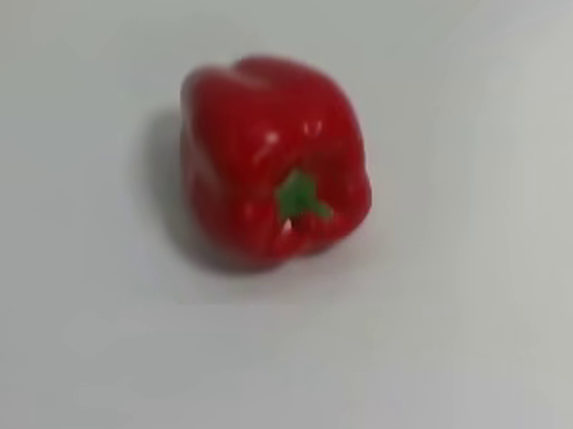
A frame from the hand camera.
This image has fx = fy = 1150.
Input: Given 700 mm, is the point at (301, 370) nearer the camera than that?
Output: Yes
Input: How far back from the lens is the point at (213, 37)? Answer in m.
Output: 0.564 m
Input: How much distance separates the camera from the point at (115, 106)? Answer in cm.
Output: 53.4 cm
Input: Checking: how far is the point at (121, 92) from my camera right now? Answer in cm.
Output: 53.9 cm
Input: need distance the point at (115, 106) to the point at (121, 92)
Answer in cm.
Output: 0.9 cm
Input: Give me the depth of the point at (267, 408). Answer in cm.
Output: 43.8 cm
